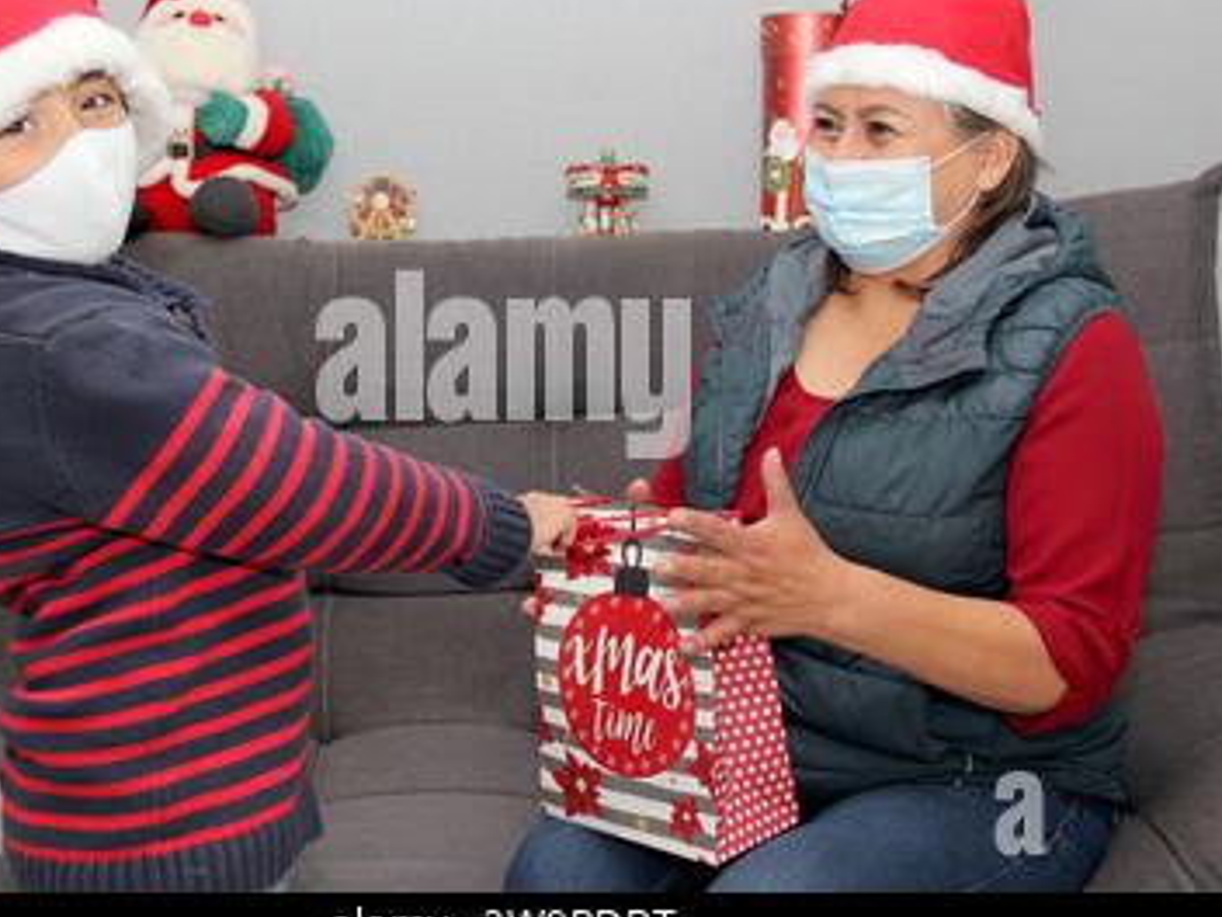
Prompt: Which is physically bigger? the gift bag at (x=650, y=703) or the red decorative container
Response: gift bag

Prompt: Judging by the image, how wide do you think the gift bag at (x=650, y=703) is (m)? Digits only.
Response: 0.19

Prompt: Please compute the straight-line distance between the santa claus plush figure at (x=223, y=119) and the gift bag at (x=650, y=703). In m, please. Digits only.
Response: 1.01

